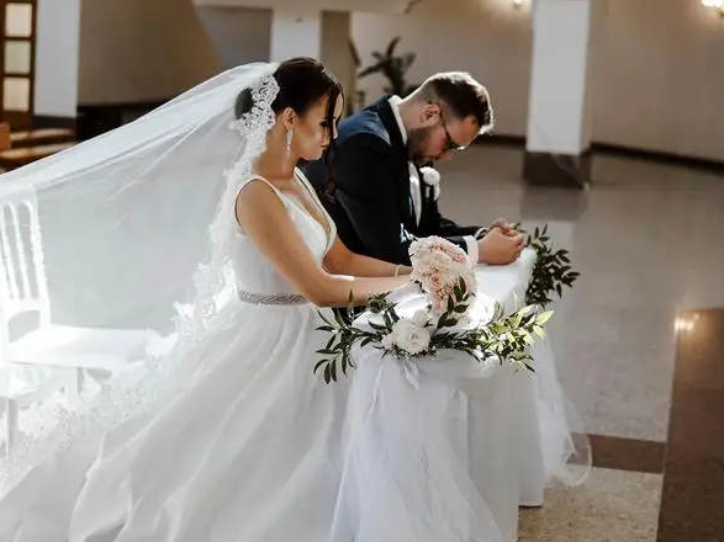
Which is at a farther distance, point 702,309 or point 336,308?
point 702,309

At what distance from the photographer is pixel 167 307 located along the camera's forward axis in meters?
3.71

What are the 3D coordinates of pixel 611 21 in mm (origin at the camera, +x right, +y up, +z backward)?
(3419, 3428, -17447)

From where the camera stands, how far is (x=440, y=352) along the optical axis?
3.08 m

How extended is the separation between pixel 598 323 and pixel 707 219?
485 cm

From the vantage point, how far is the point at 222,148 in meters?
3.63

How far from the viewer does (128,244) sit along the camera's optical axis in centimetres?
371

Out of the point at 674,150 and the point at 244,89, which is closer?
the point at 244,89

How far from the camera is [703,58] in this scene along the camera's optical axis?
1623 centimetres

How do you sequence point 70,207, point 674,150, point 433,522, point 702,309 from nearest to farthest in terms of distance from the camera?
point 433,522 < point 70,207 < point 702,309 < point 674,150

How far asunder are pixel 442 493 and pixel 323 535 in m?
0.38

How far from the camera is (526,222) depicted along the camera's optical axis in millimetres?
10510

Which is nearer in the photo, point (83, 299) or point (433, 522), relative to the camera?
point (433, 522)

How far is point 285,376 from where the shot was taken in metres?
3.36

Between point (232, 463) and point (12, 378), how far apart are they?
0.75 metres

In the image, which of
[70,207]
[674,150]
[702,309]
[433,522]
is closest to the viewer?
[433,522]

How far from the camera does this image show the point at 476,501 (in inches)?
126

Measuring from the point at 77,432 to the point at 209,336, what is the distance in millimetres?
444

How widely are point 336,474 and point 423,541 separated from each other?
0.35 m

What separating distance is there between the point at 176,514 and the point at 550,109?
1081cm

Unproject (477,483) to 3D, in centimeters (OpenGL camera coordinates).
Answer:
(30, -55, -333)

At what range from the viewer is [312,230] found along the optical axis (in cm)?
351

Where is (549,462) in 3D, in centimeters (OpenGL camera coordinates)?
(65, -67, -447)
